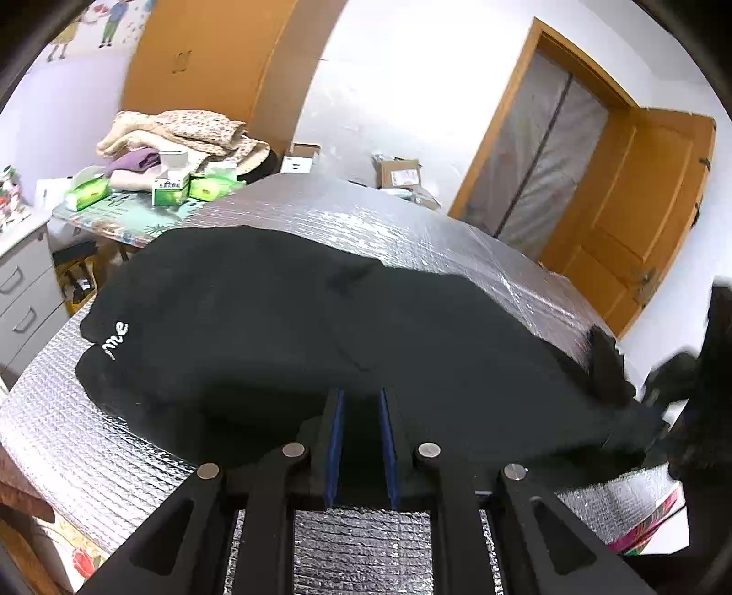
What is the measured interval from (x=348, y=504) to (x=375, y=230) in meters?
0.354

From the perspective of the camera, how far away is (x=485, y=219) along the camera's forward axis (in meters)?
1.663

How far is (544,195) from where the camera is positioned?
4.849ft

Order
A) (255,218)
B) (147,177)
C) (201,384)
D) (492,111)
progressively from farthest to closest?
(492,111) > (147,177) > (255,218) > (201,384)

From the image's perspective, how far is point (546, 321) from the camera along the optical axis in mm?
387

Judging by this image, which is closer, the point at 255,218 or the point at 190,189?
the point at 255,218

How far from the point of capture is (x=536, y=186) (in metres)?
1.457

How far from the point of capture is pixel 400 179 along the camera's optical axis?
4.028ft

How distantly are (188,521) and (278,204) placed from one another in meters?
0.406

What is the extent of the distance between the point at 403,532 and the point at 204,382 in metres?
0.122

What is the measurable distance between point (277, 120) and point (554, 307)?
1.264m

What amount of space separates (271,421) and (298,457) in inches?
2.17

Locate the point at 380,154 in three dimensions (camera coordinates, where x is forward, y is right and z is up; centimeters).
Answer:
(129.0, 9.2, 88.0)

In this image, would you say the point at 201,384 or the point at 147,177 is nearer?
the point at 201,384

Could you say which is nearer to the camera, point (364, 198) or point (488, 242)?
point (364, 198)

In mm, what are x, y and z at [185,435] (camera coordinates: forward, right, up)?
(99, -79, -50)

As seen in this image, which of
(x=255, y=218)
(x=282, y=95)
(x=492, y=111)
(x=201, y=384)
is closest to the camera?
(x=201, y=384)

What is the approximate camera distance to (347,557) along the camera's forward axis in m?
0.096

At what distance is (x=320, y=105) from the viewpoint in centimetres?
114.4

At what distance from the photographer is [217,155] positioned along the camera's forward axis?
61.6 cm

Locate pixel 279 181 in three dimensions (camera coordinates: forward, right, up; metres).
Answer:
(0.477, -0.161, 0.269)

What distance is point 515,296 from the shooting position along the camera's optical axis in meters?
0.406

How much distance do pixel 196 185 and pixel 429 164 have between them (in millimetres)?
1159
